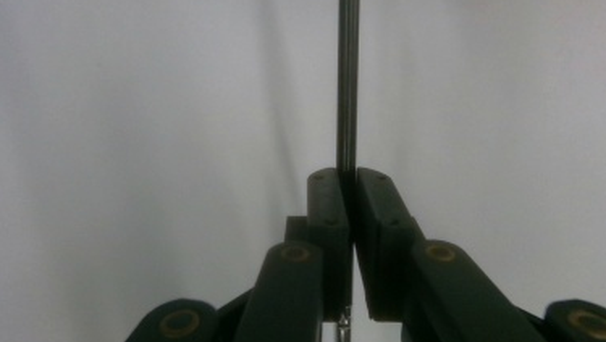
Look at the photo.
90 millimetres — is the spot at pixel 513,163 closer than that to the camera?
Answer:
no
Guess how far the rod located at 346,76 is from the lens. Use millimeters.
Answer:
89
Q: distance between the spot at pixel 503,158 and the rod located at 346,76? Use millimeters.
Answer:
128
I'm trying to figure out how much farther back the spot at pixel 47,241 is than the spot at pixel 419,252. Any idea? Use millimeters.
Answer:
85
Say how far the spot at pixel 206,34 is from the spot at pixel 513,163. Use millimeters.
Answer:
163
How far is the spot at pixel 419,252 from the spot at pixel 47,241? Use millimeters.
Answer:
158
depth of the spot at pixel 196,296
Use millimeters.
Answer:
161
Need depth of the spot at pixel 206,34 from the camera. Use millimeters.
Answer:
158
